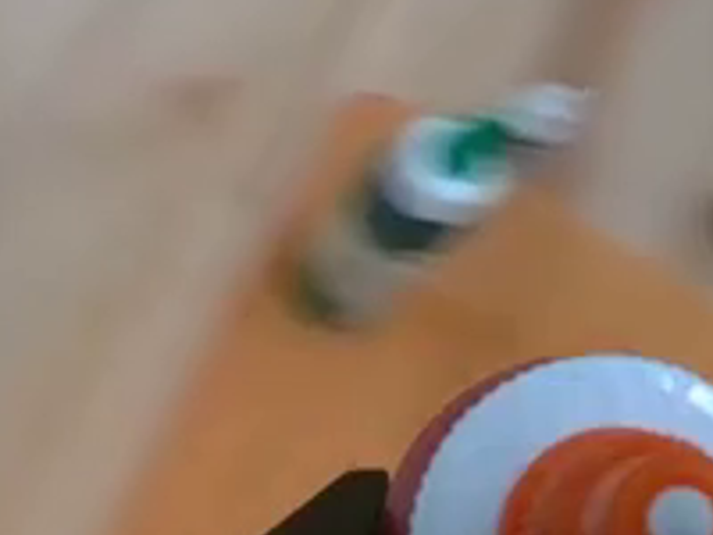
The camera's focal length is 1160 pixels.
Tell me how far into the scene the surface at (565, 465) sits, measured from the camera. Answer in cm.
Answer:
7.9
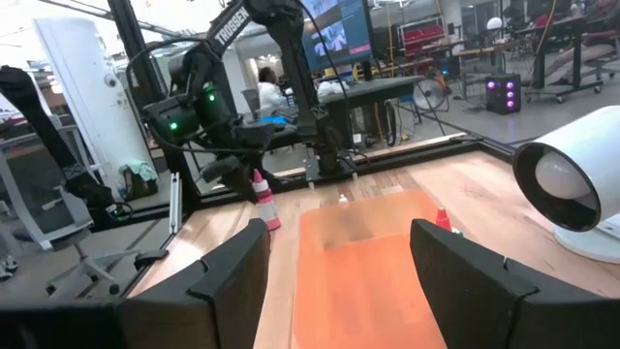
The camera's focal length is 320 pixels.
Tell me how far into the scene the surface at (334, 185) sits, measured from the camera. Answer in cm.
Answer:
74.1
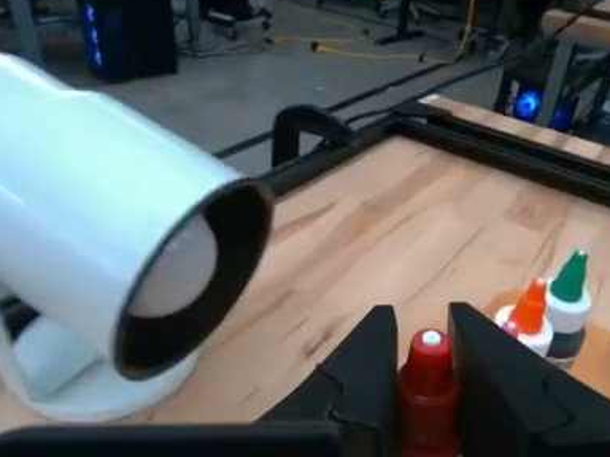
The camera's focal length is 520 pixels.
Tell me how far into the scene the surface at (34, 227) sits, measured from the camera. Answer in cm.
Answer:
22.6
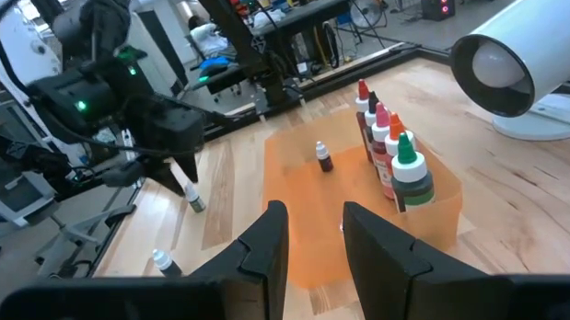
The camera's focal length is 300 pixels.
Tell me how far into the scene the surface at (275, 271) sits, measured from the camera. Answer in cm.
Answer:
7.0
